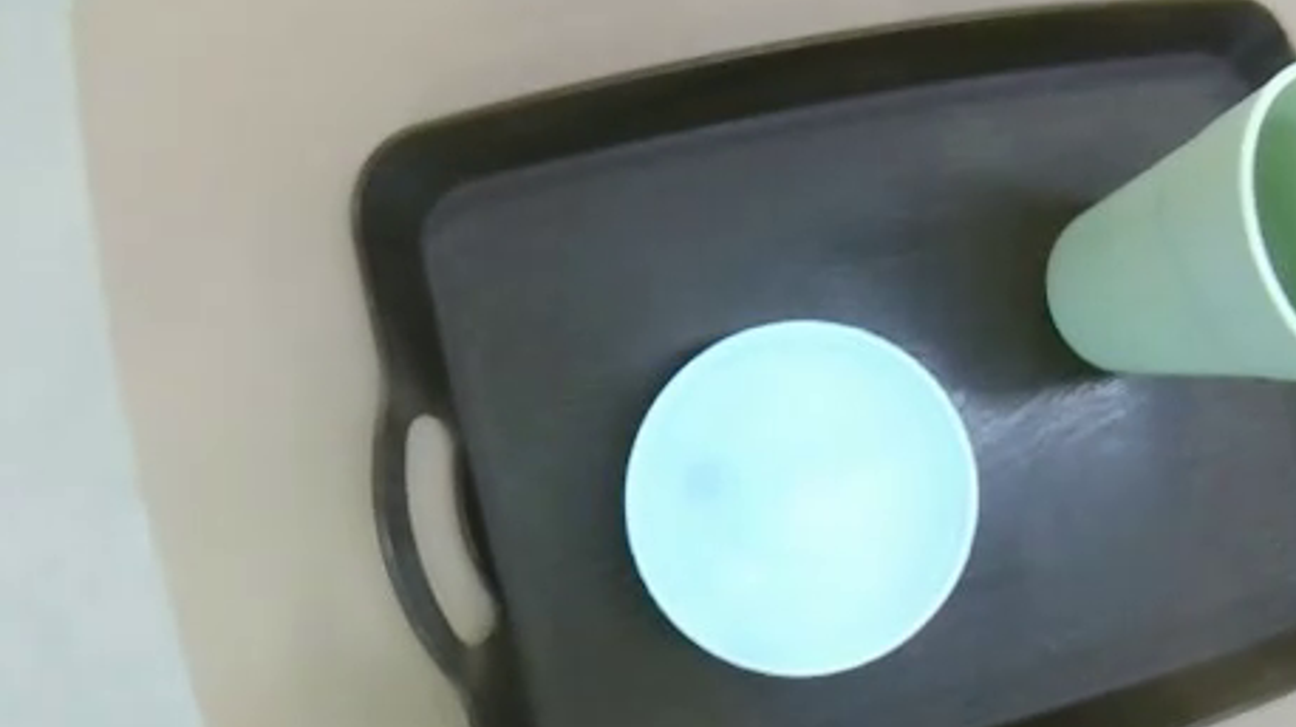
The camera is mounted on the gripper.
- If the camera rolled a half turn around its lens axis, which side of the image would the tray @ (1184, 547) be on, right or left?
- left
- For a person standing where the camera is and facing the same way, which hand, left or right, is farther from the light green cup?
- left
